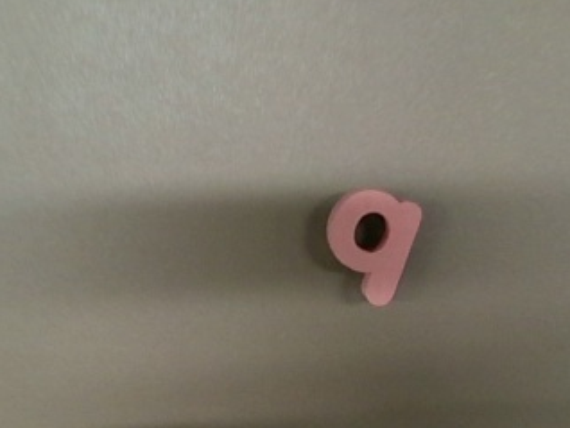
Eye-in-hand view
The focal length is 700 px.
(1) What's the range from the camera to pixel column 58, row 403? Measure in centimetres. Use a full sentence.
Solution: Pixel column 58, row 403 has a depth from the camera of 21.2 cm.
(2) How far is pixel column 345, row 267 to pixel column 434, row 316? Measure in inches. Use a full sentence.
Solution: The straight-line distance between pixel column 345, row 267 and pixel column 434, row 316 is 1.3 in.
